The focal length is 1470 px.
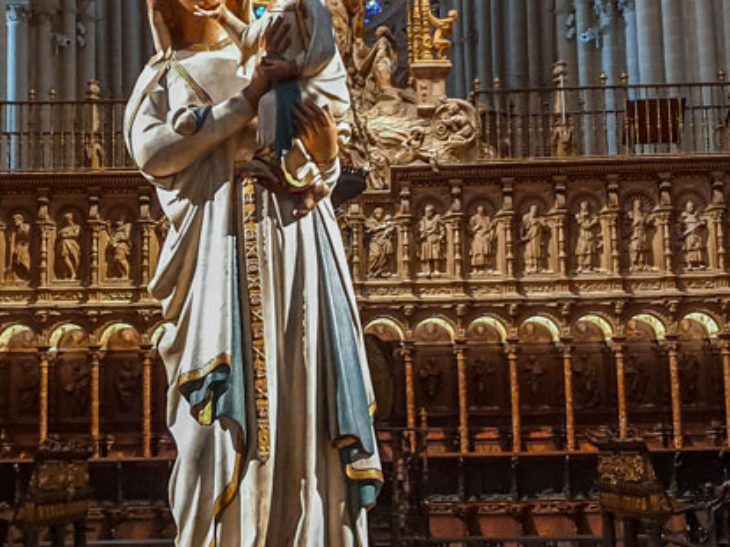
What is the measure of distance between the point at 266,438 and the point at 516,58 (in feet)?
115

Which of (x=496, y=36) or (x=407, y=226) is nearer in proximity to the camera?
(x=407, y=226)

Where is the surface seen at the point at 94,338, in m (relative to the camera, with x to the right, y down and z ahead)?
(-3.21, 0.77, 17.27)

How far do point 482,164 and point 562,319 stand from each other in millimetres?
2045

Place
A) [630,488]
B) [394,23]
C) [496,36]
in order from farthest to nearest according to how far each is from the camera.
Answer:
[394,23], [496,36], [630,488]

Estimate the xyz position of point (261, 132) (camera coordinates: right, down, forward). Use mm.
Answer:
(-261, -354, 3671)

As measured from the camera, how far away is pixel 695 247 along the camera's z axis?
1749 centimetres

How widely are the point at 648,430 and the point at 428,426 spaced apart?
2.51 metres

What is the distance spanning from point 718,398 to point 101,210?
24.7 ft

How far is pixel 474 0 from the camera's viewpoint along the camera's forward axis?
1747 inches

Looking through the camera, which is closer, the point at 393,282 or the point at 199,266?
the point at 199,266

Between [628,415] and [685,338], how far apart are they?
1.11 metres

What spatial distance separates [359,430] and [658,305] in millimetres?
14145

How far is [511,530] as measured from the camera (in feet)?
49.9

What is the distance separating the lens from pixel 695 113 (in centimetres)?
2200

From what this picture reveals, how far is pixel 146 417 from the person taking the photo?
673 inches

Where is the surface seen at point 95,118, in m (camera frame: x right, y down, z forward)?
(-3.34, -1.92, 18.00)

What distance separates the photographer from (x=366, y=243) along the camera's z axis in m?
17.6

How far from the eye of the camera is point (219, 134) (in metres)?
3.70

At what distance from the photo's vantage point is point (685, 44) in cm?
2344

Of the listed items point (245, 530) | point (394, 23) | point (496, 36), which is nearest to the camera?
point (245, 530)

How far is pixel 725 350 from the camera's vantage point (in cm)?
1715

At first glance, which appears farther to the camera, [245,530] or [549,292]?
[549,292]
